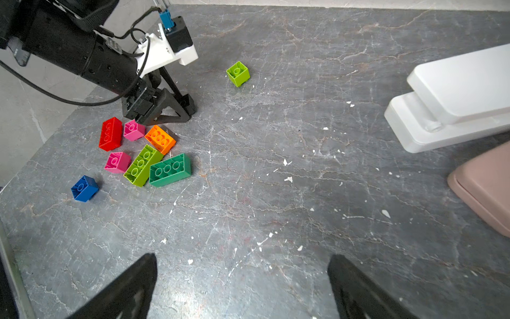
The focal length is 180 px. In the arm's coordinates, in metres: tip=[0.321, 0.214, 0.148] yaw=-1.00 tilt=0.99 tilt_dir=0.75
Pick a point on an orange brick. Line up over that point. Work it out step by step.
Orange brick: pixel (156, 136)
Spot straight below the gripper: (277, 264)
Offset right in the picture ≈ -0.211 m
Offset up in the picture ≈ 0.197 m
Picture right, in the arm's axes = (cos(yaw), sin(yaw)) = (cos(-1.00), sin(-1.00)) = (0.540, -0.841)
Picture up, in the arm's axes = (-sin(yaw), cos(yaw)) = (0.841, 0.540)
Move = offset right × picture right + offset up × picture up = -0.211 × (0.540, -0.841) + 0.197 × (0.841, 0.540) = (0.052, 0.284) m
New position = tip + move = (0.321, 0.214) + (0.052, 0.284) = (0.373, 0.498) m
Length of the move = √(0.052² + 0.284²) = 0.289 m
Lined up before moving (within 0.02 m)? 0.289 ≥ 0.02, so no
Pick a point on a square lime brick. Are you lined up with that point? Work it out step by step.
Square lime brick: pixel (238, 72)
Spot straight below the gripper: (277, 264)
Offset right in the picture ≈ -0.048 m
Offset up in the picture ≈ 0.294 m
Picture right, in the arm's axes = (cos(yaw), sin(yaw)) = (cos(-1.00), sin(-1.00)) = (0.540, -0.841)
Picture up, in the arm's axes = (-sin(yaw), cos(yaw)) = (0.841, 0.540)
Move = offset right × picture right + offset up × picture up = -0.048 × (0.540, -0.841) + 0.294 × (0.841, 0.540) = (0.221, 0.199) m
New position = tip + move = (0.321, 0.214) + (0.221, 0.199) = (0.542, 0.413) m
Length of the move = √(0.221² + 0.199²) = 0.297 m
Lined up (within 0.02 m)? 0.297 ≥ 0.02, so no
